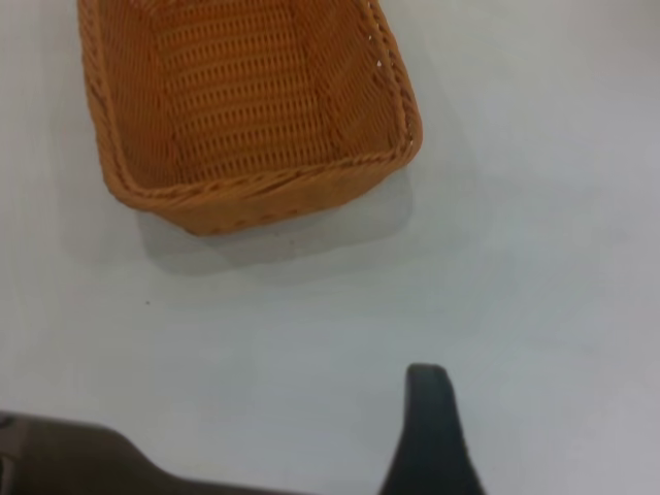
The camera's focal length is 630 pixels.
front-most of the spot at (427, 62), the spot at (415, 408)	the spot at (415, 408)
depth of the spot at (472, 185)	49.1 centimetres
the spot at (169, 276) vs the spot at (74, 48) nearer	the spot at (169, 276)
